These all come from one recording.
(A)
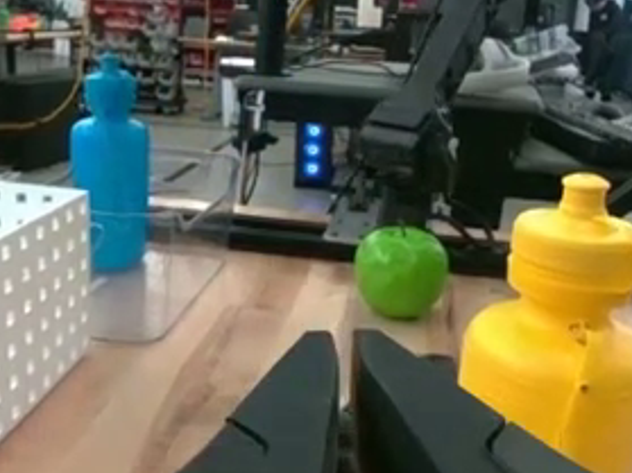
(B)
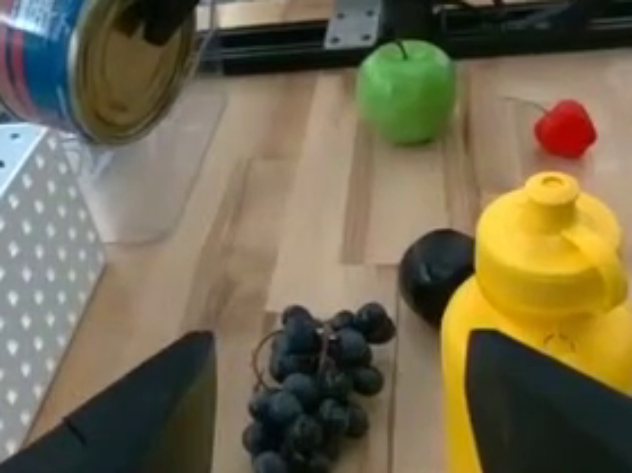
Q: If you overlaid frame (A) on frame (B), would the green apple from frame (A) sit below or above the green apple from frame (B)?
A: below
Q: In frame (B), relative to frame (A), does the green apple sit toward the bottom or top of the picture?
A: top
